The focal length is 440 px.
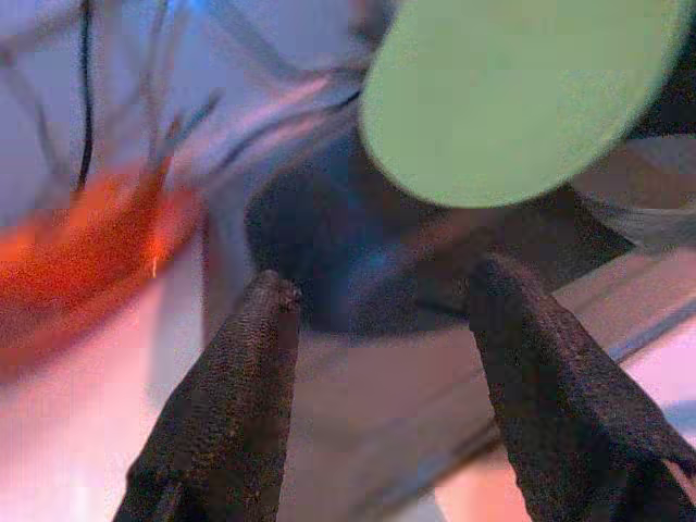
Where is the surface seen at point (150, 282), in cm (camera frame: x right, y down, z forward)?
(-16.7, 1.3, 36.6)

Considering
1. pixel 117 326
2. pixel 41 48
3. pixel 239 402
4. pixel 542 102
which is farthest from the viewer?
pixel 41 48

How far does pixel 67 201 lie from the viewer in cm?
47.0

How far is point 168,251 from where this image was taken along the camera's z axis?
1.261 ft

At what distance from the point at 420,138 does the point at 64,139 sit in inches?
14.76

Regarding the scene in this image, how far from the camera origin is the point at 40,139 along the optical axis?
442 millimetres

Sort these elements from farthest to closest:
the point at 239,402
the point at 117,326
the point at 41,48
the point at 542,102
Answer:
the point at 41,48 > the point at 117,326 > the point at 542,102 > the point at 239,402

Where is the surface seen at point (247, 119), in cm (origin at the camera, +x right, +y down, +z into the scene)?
(-12.2, -17.4, 51.4)

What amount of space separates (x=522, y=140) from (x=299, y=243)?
0.836 feet

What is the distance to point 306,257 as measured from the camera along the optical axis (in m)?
0.454

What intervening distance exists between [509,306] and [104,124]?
500mm

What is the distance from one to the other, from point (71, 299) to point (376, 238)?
30.6 centimetres

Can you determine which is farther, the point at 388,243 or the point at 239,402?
the point at 388,243

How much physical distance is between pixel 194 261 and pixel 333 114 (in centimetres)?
25.9

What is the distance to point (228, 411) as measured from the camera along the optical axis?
63 mm

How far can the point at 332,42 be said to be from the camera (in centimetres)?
50.0

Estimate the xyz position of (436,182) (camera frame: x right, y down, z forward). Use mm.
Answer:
(59, -58, 299)

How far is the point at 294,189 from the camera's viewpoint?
1.495ft

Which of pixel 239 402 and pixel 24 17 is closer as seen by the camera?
pixel 239 402

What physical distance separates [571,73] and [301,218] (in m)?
0.288

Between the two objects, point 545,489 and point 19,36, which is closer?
point 545,489

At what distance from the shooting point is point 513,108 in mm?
264

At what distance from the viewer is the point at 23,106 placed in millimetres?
425
